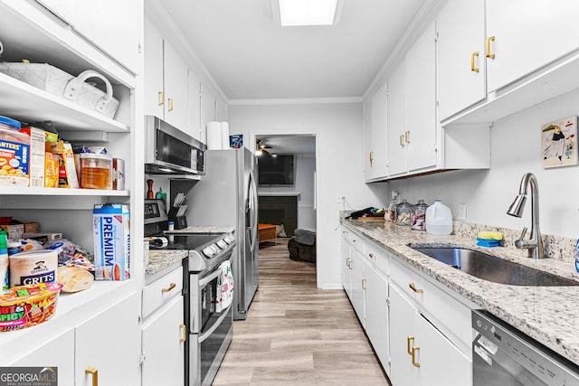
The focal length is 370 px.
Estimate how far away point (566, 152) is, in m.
1.691
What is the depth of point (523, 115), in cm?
197.4
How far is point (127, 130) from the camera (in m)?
1.511
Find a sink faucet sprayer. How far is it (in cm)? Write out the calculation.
Pixel: (535, 217)
Endpoints: (525, 174), (533, 257)
Span in the image = sqrt((533 - 525)**2 + (257 - 174)**2) = 83 px
Actual span ~ 38.6 cm
Depth = focal length * actual span / span in the image = 370 * 38.6 / 83 = 172.1 cm
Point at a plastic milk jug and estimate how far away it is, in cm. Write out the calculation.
Pixel: (439, 219)
Endpoints: (436, 200), (442, 234)
Span in the image = sqrt((442 - 436)**2 + (234 - 200)**2) = 35 px
Actual span ~ 25.2 cm
Depth = focal length * actual span / span in the image = 370 * 25.2 / 35 = 266.4 cm
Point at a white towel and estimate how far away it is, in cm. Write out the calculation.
Pixel: (224, 287)
Endpoints: (221, 311), (227, 260)
Span in the image = sqrt((227 - 221)**2 + (311 - 260)**2) = 51 px
Actual span ~ 34.4 cm
Depth = focal length * actual span / span in the image = 370 * 34.4 / 51 = 249.6 cm
